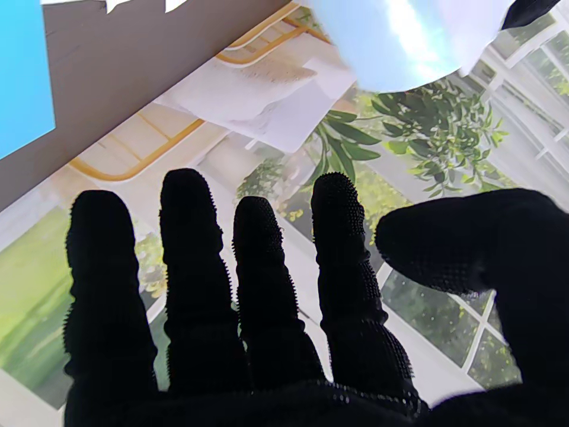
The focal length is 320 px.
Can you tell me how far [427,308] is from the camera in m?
0.526

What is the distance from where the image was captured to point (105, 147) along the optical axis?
417 millimetres

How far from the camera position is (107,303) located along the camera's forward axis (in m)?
0.083

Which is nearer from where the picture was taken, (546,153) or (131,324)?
(131,324)

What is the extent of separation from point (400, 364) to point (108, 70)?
0.364 meters

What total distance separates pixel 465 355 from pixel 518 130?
60.8 centimetres

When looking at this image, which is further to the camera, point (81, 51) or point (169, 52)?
point (169, 52)

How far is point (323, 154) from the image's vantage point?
55.2 cm

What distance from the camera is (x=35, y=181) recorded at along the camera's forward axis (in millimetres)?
362

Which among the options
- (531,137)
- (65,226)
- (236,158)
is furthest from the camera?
(531,137)

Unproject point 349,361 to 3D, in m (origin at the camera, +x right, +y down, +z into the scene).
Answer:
(0.019, 0.044, 0.099)

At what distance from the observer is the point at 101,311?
0.082 metres

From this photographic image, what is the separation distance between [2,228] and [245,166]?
31.1cm

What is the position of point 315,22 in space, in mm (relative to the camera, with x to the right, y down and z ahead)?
(61, -391, 663)

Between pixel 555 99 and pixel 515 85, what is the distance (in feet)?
0.579

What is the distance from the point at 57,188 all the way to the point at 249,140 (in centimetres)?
27.1

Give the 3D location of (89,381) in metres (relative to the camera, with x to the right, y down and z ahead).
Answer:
(-0.047, 0.040, 0.075)

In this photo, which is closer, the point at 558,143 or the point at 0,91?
the point at 0,91

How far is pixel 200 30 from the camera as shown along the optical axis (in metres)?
0.426

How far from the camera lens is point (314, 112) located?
0.574 metres

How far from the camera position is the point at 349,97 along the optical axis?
2.034 ft

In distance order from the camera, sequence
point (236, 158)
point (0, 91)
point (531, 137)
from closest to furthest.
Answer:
1. point (0, 91)
2. point (236, 158)
3. point (531, 137)

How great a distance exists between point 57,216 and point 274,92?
38.1 centimetres
